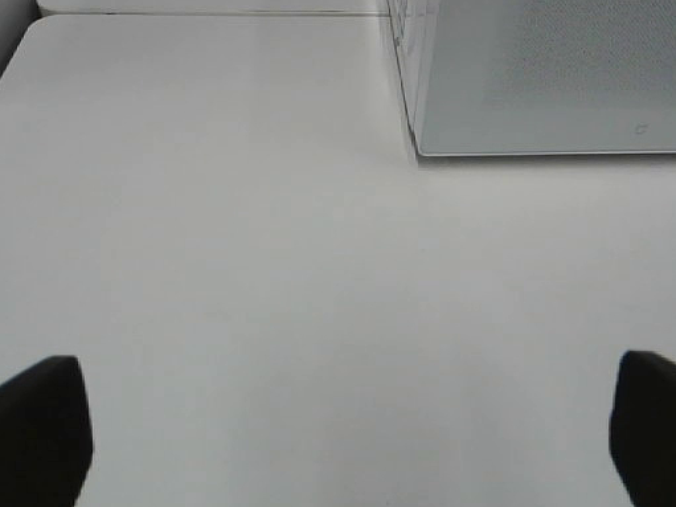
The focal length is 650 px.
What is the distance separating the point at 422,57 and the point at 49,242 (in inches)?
11.48

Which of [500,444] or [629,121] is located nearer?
[500,444]

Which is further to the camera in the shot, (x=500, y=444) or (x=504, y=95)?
(x=504, y=95)

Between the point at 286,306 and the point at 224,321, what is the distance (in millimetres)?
40

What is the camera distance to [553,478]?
1.144 ft

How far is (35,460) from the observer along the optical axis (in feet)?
0.340

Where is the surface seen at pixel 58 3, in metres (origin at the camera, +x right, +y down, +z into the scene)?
(-0.289, -0.259, 0.680)

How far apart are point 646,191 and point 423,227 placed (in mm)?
172

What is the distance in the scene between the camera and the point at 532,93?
46.4 centimetres

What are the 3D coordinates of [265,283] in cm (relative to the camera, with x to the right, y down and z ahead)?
(-4.9, 2.0, 43.8)

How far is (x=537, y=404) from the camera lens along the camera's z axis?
37.7 centimetres

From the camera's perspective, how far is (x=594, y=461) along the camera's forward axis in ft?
1.162

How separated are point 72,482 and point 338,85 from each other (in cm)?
50.5

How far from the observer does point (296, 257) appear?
0.453 meters

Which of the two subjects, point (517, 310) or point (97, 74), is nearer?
point (517, 310)

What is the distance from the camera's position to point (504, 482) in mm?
347

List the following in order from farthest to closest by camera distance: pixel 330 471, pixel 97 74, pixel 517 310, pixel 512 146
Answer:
1. pixel 97 74
2. pixel 512 146
3. pixel 517 310
4. pixel 330 471

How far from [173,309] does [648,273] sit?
0.315 meters

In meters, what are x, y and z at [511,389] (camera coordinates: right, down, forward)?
(0.101, 0.079, 0.383)

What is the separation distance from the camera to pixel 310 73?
593mm

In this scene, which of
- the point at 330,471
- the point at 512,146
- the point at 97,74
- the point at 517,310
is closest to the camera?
the point at 330,471

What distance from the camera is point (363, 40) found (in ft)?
2.058

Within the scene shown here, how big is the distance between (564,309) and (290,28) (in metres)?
0.391
